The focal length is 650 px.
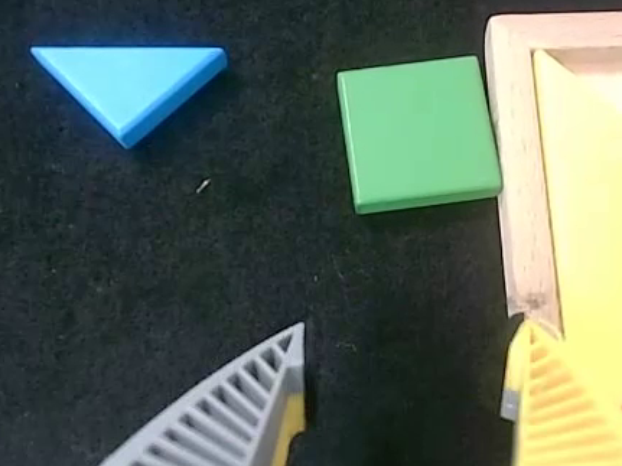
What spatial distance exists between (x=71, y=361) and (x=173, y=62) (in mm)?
75

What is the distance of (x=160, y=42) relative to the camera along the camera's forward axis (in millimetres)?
173

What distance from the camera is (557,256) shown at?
150 millimetres

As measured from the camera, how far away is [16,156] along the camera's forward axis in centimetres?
16.7

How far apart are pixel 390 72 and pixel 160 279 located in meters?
0.07

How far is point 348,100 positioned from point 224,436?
89mm

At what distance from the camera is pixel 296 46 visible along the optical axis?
0.17m

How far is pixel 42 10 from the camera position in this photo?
17.8cm

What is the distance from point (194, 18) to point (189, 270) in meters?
0.07

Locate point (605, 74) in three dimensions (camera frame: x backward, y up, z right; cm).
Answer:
(-16.3, 4.0, 7.4)

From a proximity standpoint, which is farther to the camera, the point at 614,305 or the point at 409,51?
the point at 409,51

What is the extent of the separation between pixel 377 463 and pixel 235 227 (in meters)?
0.06

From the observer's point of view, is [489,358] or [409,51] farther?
[409,51]

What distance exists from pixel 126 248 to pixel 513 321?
9.3cm

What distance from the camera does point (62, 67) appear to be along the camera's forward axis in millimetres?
165

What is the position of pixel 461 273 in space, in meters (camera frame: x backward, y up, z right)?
(-0.154, -0.010, 0.036)

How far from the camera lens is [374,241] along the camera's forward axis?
15.7 centimetres

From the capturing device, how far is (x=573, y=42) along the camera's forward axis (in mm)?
161

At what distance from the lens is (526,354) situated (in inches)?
4.61

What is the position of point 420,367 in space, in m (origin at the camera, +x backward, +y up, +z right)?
(-0.149, -0.031, 0.025)
